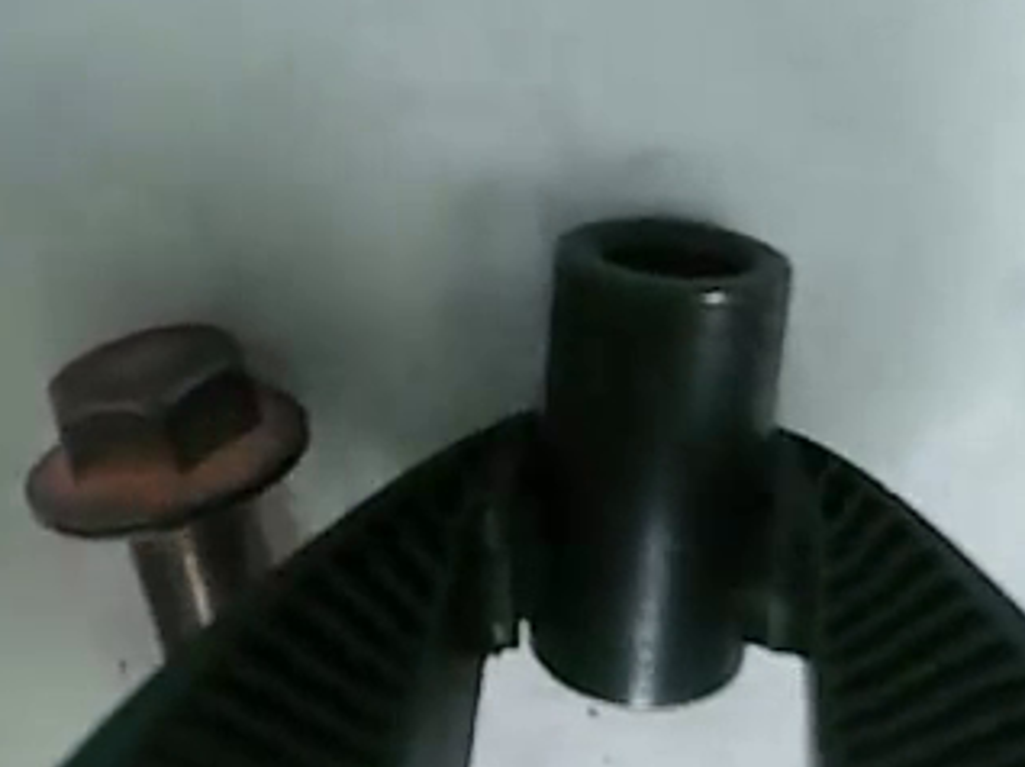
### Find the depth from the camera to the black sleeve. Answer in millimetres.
113

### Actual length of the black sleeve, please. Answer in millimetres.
40

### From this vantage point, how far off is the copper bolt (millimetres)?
116

